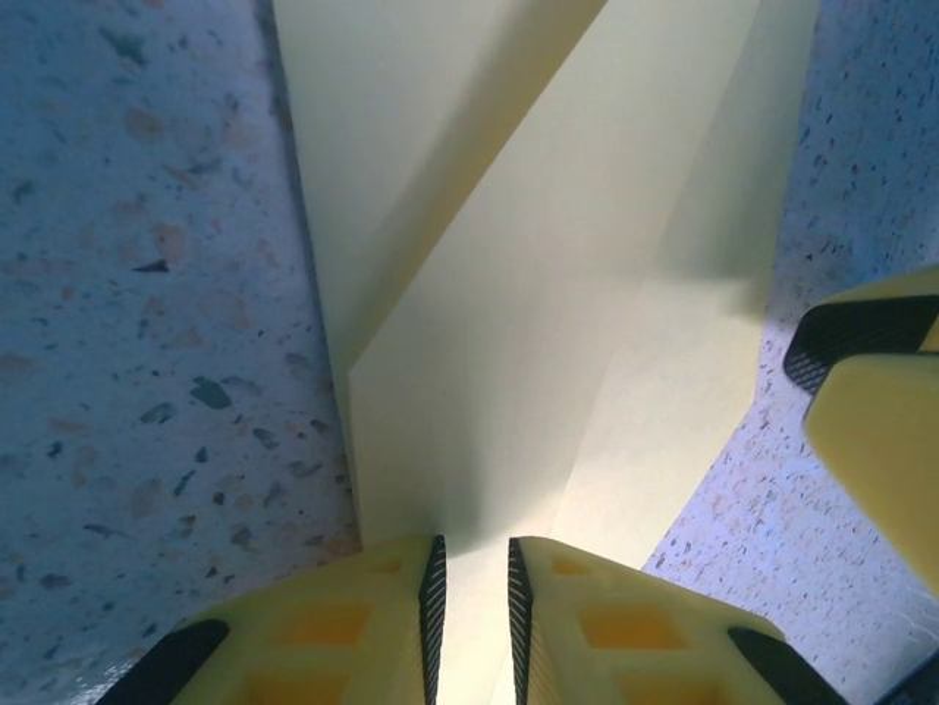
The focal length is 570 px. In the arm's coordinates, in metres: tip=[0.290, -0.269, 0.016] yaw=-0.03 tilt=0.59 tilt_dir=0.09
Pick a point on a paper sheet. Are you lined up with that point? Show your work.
Paper sheet: at (581, 312)
Going straight down, the gripper lands at: (457, 539)
Error right in the image ≈ 0.024 m
Error up in the image ≈ 0.037 m
Image right, in the arm's axes = (cos(yaw), sin(yaw)) = (cos(-0.03), sin(-0.03)) = (1.000, -0.030)
Image up, in the arm's axes = (-sin(yaw), cos(yaw)) = (0.030, 1.000)
Move = error right × image right + error up × image up = 0.024 × (1.000, -0.030) + 0.037 × (0.030, 1.000) = (0.025, 0.036) m
Goal = tip + move = (0.290, -0.269) + (0.025, 0.036) = (0.315, -0.233) m
Length of the move = √(0.025² + 0.036²) = 0.044 m
Lined up (within 0.02 m)? 0.044 ≥ 0.02, so no
